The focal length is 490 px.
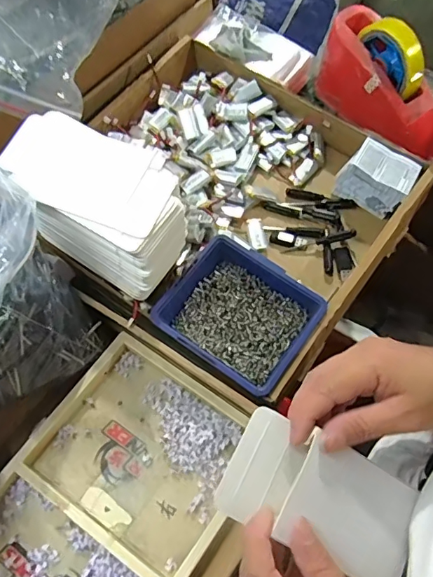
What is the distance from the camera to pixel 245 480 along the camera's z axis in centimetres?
29.7

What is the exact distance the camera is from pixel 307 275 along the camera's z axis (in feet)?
1.858

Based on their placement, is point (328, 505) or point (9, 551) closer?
point (328, 505)

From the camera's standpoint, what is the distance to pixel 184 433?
0.480 metres

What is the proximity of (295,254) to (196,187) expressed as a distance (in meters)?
0.142

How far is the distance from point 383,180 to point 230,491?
1.312 feet

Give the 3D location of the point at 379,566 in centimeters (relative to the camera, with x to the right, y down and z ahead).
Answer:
(10.4, 17.8, 30.0)

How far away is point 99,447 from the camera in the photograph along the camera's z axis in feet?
1.585

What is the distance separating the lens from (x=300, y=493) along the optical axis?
0.291 meters

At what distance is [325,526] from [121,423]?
0.259 metres

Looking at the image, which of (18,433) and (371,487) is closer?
(371,487)

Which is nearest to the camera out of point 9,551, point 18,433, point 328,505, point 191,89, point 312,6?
point 328,505

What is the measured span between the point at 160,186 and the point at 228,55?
0.288m

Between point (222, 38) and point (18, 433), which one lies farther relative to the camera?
point (222, 38)

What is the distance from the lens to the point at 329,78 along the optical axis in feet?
2.111

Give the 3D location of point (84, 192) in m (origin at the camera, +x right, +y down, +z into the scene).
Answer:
(-0.123, -0.088, 0.467)

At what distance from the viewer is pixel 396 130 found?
60.3 centimetres

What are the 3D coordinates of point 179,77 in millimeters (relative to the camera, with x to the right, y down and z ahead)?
(-47, -277, 661)

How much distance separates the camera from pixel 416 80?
562 millimetres

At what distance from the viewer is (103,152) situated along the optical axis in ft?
1.591

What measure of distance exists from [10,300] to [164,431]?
19.5 cm

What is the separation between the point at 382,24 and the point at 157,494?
56.6cm

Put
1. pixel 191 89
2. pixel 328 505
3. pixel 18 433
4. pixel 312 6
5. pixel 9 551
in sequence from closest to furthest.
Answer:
pixel 328 505 < pixel 9 551 < pixel 18 433 < pixel 191 89 < pixel 312 6
